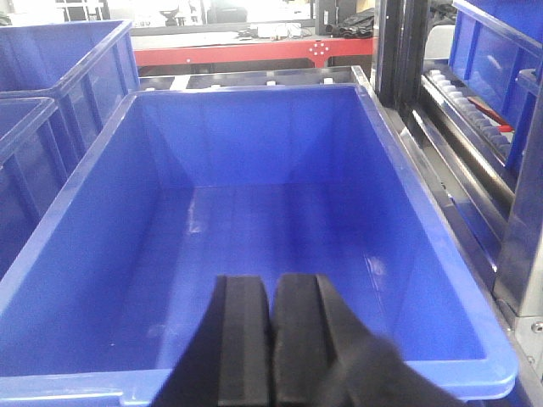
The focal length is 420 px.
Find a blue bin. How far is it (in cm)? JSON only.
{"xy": [268, 182], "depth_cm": 71.6}
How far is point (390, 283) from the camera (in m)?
0.451
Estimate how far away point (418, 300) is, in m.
0.368
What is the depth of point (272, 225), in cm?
62.7
